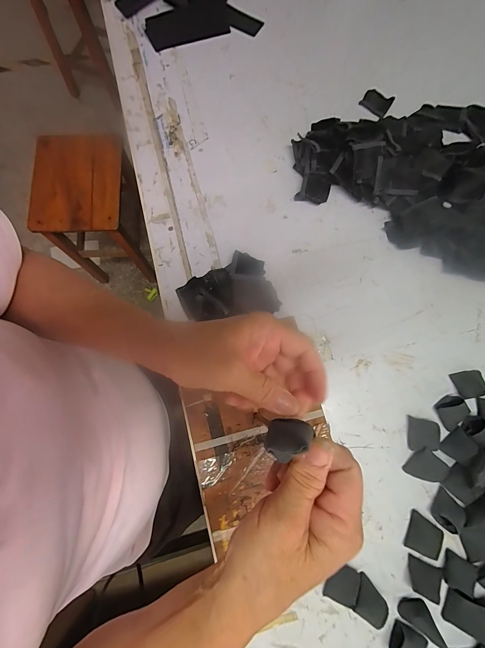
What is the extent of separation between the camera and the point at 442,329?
1.378 feet

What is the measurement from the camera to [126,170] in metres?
0.99

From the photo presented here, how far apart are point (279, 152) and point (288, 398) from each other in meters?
0.46

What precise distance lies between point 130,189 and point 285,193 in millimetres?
861

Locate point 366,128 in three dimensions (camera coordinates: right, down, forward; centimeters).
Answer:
(19.7, -30.9, 43.8)

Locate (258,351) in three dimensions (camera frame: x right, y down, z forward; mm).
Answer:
(11, 19, 192)

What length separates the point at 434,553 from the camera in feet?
1.11

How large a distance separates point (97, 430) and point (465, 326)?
51.7 cm

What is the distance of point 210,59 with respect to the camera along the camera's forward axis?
0.53 m

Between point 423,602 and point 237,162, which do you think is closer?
point 423,602

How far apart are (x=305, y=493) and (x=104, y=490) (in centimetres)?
22.1

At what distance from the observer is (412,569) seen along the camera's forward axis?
1.140ft

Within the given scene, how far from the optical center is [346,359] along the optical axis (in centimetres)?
40.4

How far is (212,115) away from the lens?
0.50m

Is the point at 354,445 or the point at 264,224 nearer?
the point at 354,445

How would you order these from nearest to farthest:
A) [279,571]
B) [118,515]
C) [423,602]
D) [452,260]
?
1. [279,571]
2. [118,515]
3. [423,602]
4. [452,260]

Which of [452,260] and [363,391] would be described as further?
[452,260]

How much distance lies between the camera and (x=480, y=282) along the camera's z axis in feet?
1.43

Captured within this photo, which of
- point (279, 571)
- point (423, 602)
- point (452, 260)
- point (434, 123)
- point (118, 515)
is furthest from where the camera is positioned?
point (434, 123)

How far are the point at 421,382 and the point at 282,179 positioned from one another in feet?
1.27

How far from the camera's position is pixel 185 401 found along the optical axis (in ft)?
1.22

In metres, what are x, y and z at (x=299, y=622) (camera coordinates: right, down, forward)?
(0.068, 0.356, 0.331)

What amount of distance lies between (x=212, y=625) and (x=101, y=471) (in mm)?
170
